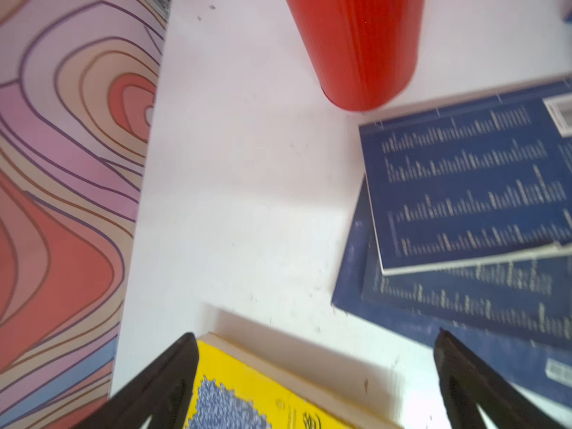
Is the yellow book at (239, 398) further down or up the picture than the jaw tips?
Down.
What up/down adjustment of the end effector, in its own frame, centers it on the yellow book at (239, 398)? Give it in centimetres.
15.6 centimetres down.
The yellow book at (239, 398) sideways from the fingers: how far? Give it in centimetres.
6.8 centimetres to the left.
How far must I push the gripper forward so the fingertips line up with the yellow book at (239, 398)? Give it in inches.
2.4 inches.
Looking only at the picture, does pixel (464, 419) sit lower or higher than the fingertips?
Lower.
